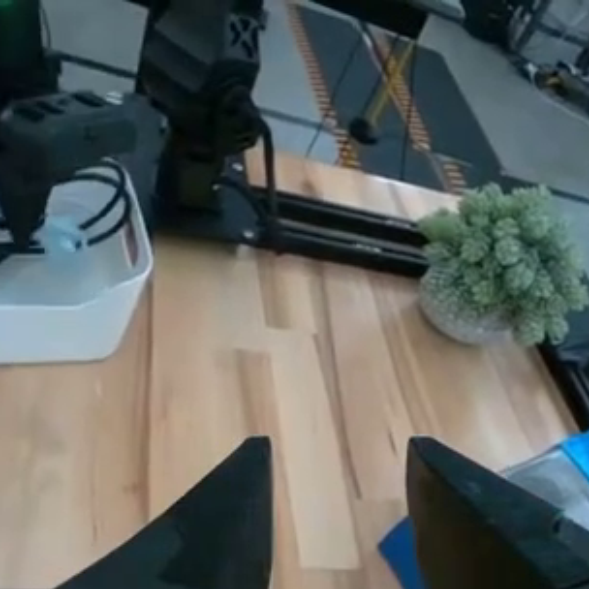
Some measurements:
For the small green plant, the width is 125 millimeters.
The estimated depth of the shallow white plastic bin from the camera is 375 millimeters.
